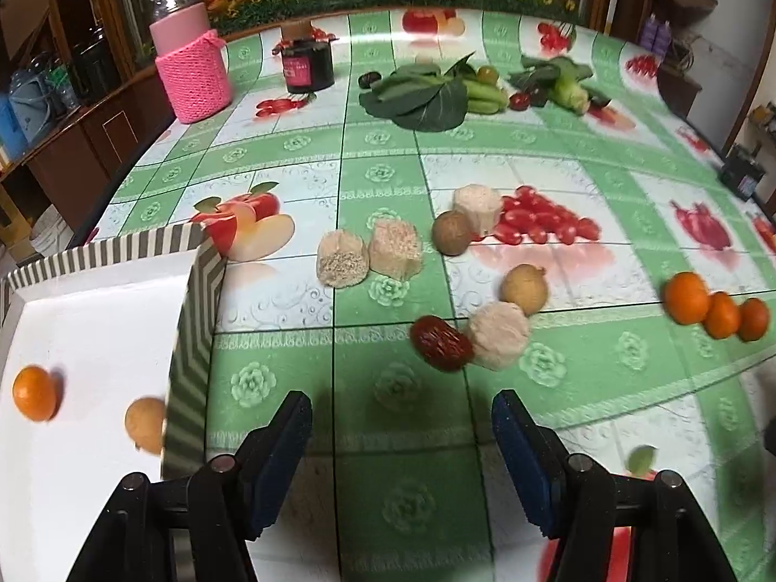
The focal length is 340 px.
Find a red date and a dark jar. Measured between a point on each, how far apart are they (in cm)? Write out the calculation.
Red date: pixel (441, 344), depth ≈ 13.8 cm
Dark jar: pixel (307, 62), depth ≈ 28.3 cm
Offset in the image plane ≈ 30.5 cm
Depth offset = 28.3 - 13.8 = 14.5 cm
Distance = √(offset in the image plane² + depth offset²) = √(30.5² + 14.5²) = 33.8 cm
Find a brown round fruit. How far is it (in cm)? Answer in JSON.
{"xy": [143, 424], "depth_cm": 10.7}
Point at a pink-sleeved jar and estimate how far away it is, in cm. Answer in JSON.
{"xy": [190, 57], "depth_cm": 23.2}
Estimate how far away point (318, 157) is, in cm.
23.7
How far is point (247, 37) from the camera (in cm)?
34.9
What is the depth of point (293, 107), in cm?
29.4
